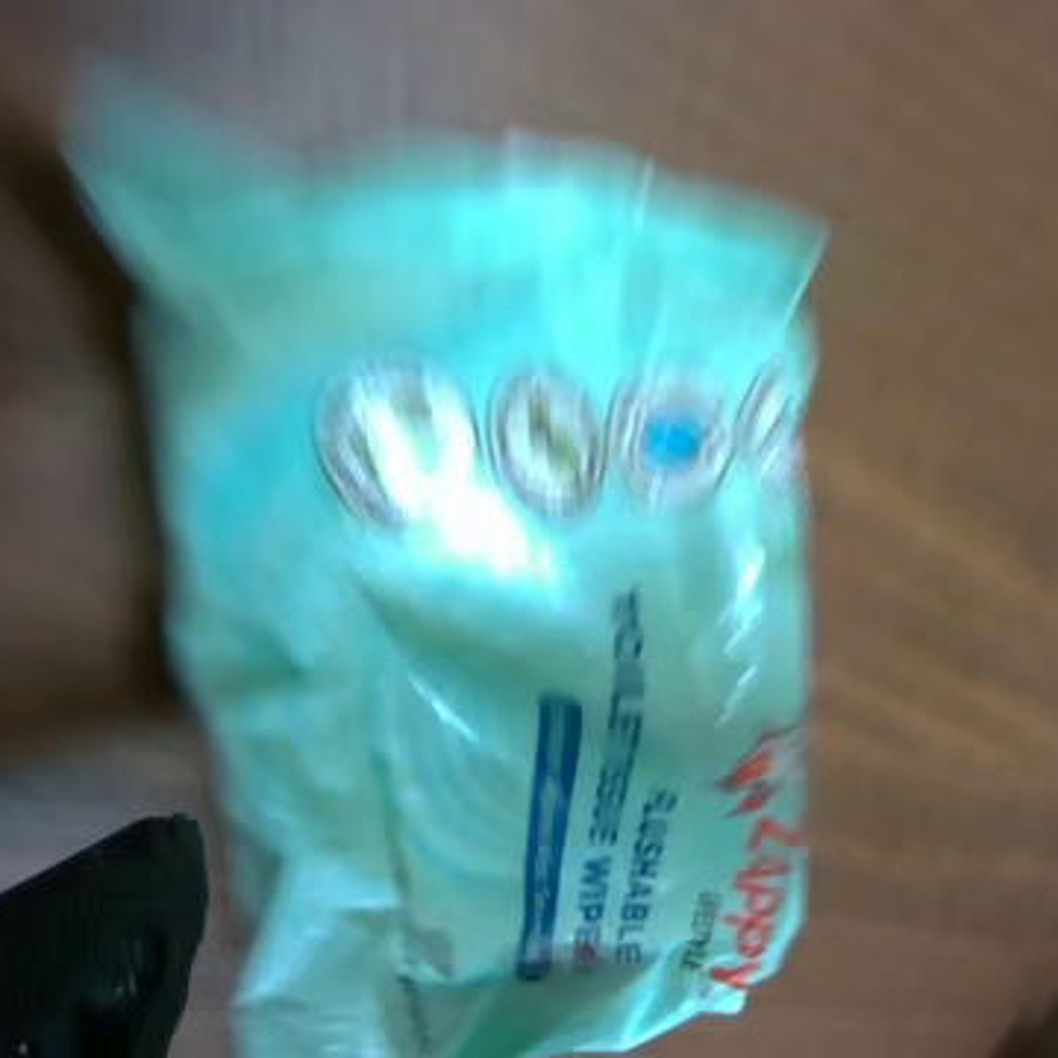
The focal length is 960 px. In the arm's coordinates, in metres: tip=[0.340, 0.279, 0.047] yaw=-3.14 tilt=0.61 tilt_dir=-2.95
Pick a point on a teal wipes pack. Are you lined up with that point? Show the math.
Teal wipes pack: at (489, 589)
Where the gripper would land, going straight down: (445, 667)
Offset right in the picture ≈ -0.005 m, ignoring height (the point only appears right of the landing spot because of the viewpoint)
Offset up in the picture ≈ 0.023 m
Picture right, in the arm's axes = (cos(yaw), sin(yaw)) = (cos(-3.14), sin(-3.14)) = (-1.000, -0.002)
Picture up, in the arm's axes = (-sin(yaw), cos(yaw)) = (0.002, -1.000)
Move = offset right × picture right + offset up × picture up = -0.005 × (-1.000, -0.002) + 0.023 × (0.002, -1.000) = (0.005, -0.023) m
Goal = tip + move = (0.340, 0.279) + (0.005, -0.023) = (0.345, 0.256) m
Distance to move = √(0.005² + (-0.023)²) = 0.024 m
Lined up (within 0.02 m)? 0.024 ≥ 0.02, so no
